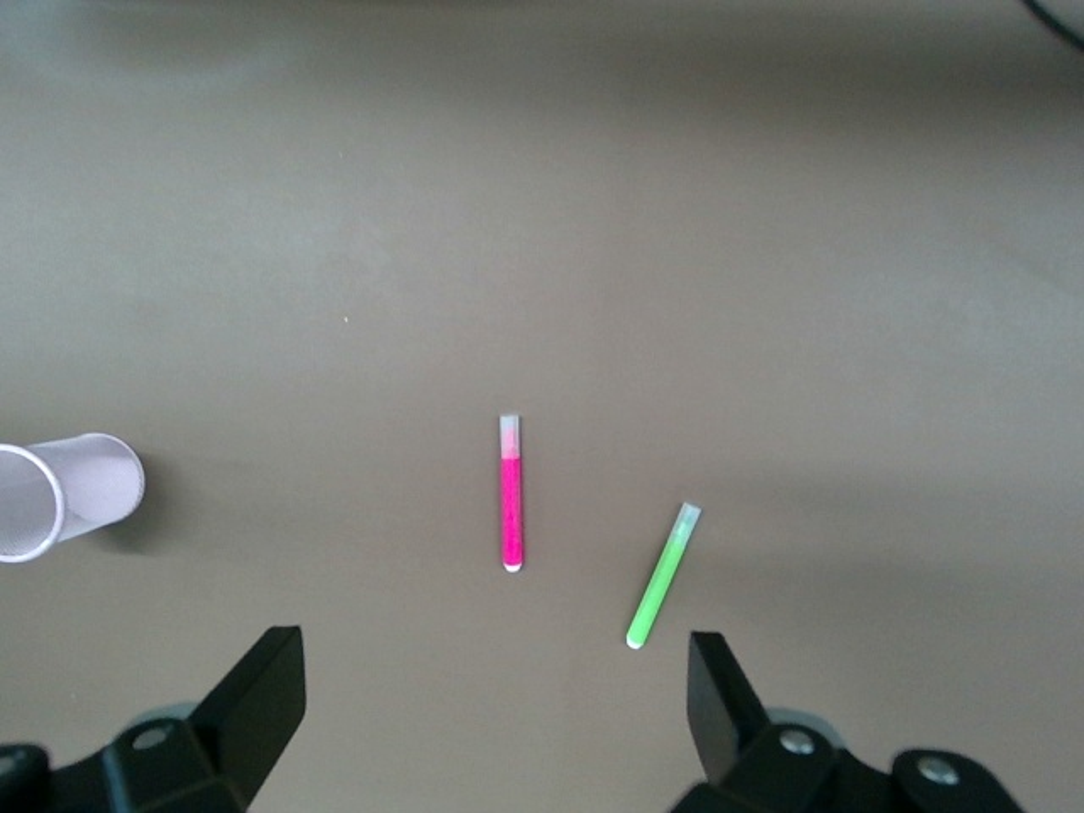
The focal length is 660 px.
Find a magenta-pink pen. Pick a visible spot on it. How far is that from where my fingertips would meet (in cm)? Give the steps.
Where the fingertips would meet: at (502, 647), depth: about 16.4 cm
Magenta-pink pen: at (510, 422), depth: about 54.7 cm
Ahead = object depth - fingertip depth = 54.7 - 16.4 = 38.3 cm
Right of the fingertips: about -1.9 cm
Down from the fingertips: about -4.9 cm
Total distance = sqrt(ahead^2 + right^2 + down^2) = sqrt(38.3^2 + (-1.9)^2 + (-4.9)^2) = 38.7 cm
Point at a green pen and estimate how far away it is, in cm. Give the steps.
Pixel: (674, 546)
Opposite edges: (632, 647), (692, 505)
Apparent size = sqrt((692 - 632)^2 + (647 - 505)^2) = 154 px
Real size: about 13.2 cm
Distance = focal length * real size / apparent size = 660 * 13.2 / 154 = 56.6 cm
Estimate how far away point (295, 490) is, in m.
0.572
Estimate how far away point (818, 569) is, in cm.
54.7
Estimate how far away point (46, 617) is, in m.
0.601
